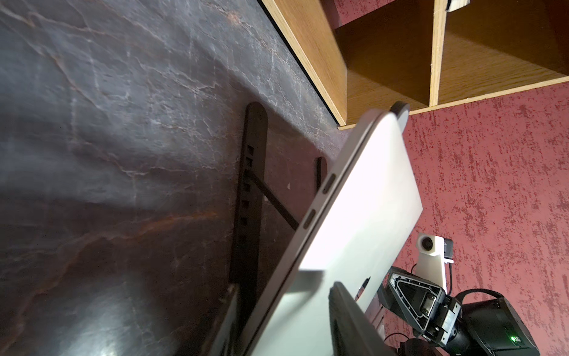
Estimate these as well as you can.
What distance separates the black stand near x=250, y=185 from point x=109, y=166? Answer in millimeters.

about 101 mm

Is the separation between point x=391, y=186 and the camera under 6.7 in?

yes

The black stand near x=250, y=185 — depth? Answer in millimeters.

about 186 mm

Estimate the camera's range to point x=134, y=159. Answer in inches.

about 4.5 in

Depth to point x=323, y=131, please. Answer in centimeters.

about 36.8 cm

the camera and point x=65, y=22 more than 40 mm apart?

yes

